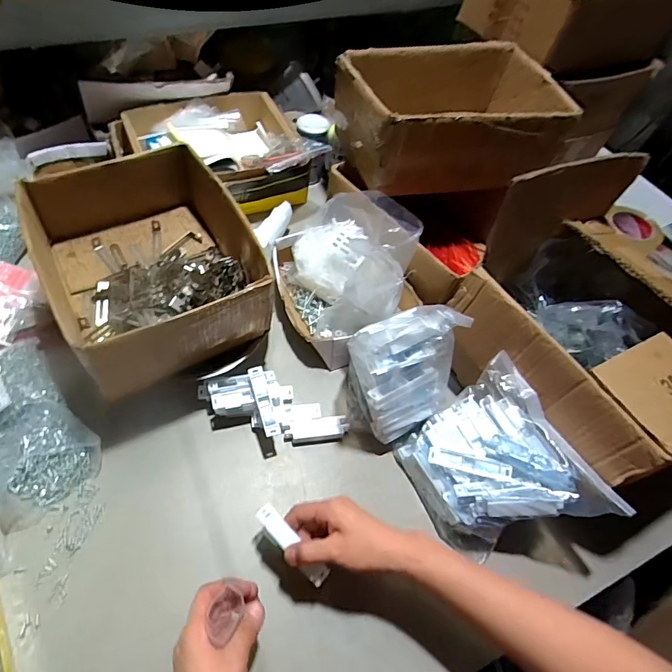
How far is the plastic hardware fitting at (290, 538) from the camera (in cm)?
47.7
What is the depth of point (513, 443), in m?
0.483
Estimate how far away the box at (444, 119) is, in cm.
73.2
